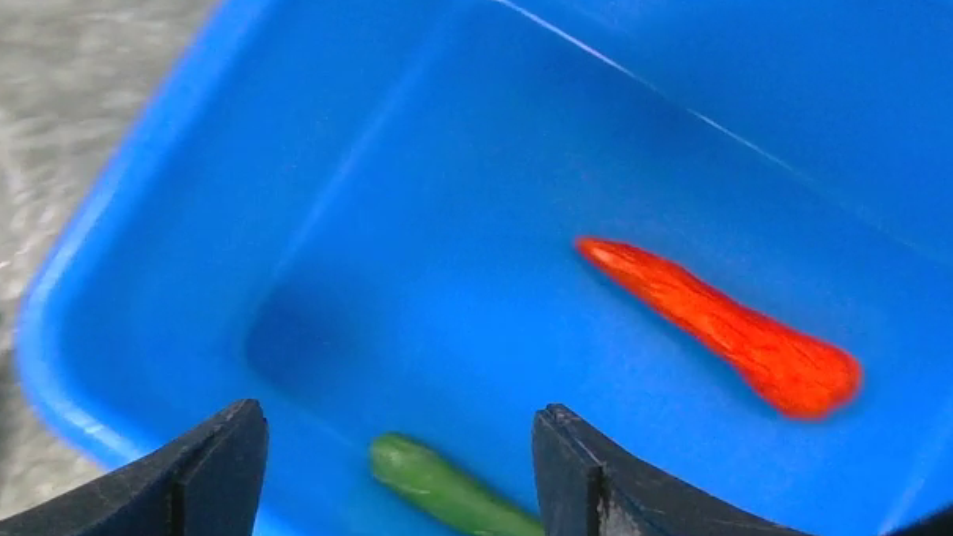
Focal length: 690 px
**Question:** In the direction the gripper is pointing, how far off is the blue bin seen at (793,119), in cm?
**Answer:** 20.9 cm

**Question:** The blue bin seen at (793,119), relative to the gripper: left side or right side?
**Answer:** right

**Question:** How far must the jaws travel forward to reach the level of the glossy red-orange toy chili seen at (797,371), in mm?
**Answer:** 103 mm

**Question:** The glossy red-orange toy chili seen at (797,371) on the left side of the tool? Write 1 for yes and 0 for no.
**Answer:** 0

